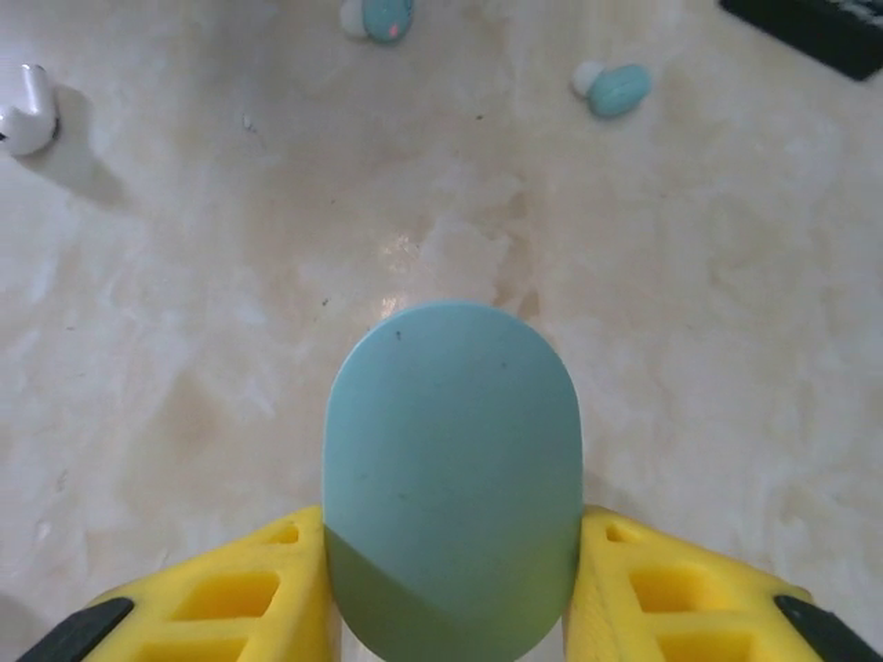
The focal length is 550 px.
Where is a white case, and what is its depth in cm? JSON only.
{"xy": [25, 108], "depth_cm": 18.5}
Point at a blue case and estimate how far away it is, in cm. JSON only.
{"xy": [453, 470], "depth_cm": 8.0}
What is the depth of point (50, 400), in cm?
17.8
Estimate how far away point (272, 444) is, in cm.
18.2
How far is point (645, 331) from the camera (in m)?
0.194
